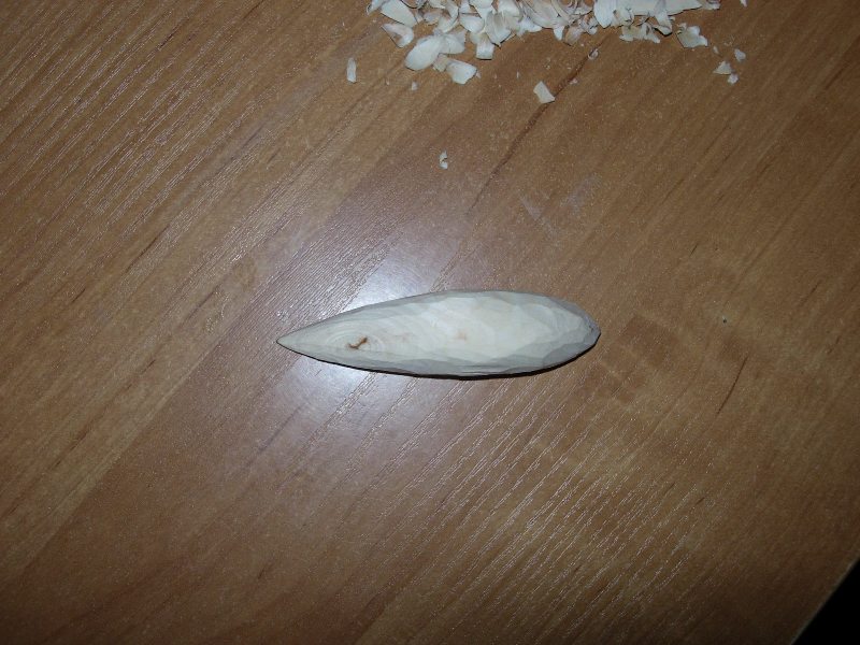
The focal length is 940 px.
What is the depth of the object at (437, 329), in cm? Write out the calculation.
Edge pixels: (276, 343), (599, 329)
Actual size ≈ 12.0 cm
Apparent size = √((599 - 276)² + (343 - 329)²) = 323 px
Distance from the camera = focal length · actual size / apparent size = 940 · 12.0 / 323 = 34.9 cm
